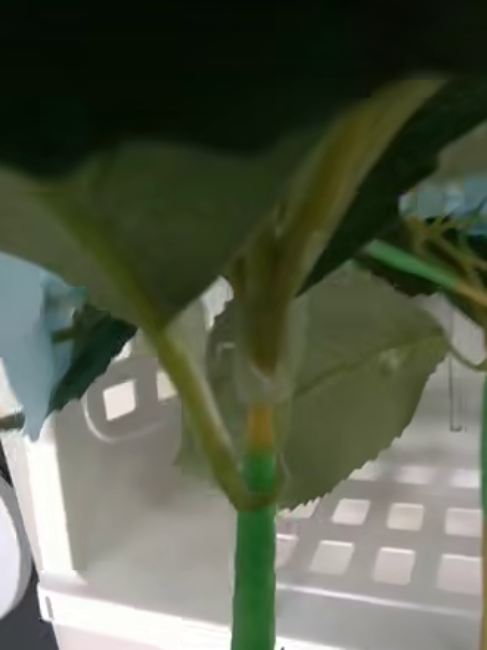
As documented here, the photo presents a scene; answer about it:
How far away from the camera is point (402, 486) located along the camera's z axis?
0.275 metres

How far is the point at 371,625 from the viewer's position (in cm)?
20.2

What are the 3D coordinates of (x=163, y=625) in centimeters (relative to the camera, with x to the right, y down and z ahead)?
(-3.1, 11.4, 21.0)

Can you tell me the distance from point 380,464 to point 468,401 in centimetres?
5.2

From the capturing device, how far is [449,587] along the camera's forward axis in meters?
0.214

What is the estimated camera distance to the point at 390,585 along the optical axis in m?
0.223

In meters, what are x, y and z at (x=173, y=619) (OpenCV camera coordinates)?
(-0.026, 0.111, 0.207)

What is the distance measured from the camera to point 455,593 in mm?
210

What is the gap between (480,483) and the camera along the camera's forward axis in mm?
262

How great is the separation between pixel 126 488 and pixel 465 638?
149 mm

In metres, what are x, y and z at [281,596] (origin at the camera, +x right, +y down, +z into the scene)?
(0.016, 0.112, 0.230)

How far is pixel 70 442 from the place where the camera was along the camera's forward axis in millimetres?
233

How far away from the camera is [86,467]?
239 mm

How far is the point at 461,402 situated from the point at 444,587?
3.36 inches

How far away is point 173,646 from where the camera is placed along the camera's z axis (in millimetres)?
210
